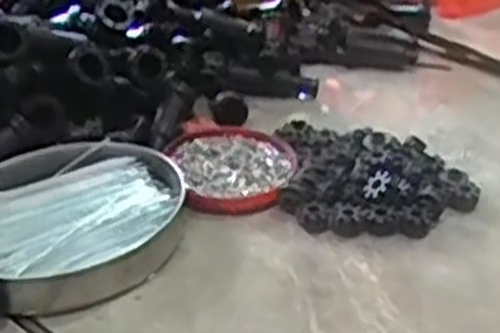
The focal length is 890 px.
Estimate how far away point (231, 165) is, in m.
0.54
